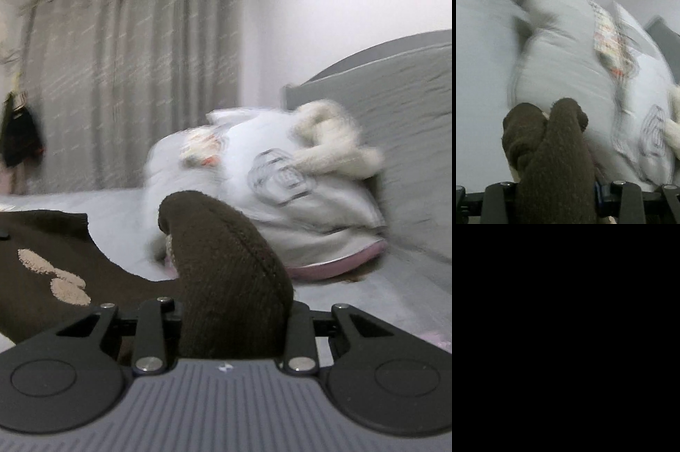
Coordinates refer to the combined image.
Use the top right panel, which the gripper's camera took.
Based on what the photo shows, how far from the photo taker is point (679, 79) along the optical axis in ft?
3.494

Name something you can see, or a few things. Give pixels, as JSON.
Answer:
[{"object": "garment", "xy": [555, 166]}]

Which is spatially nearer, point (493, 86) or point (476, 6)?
point (493, 86)

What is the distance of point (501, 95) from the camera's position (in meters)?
0.580

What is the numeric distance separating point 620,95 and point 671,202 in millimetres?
541

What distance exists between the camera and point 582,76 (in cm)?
56.0

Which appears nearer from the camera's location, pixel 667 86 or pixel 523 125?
pixel 523 125

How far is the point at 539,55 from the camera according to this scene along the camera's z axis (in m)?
0.600

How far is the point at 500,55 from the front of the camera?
0.710 metres

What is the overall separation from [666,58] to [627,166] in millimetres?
866

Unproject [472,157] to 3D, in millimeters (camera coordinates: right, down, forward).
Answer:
(-168, 79, 384)

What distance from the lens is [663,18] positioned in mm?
1444

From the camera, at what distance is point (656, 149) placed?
620 mm

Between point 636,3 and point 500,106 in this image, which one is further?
point 636,3

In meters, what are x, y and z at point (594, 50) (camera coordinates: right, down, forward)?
(0.071, -0.168, 0.618)

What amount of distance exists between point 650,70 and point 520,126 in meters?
0.620

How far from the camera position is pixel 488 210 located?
7.6 cm

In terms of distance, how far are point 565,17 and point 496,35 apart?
282 millimetres
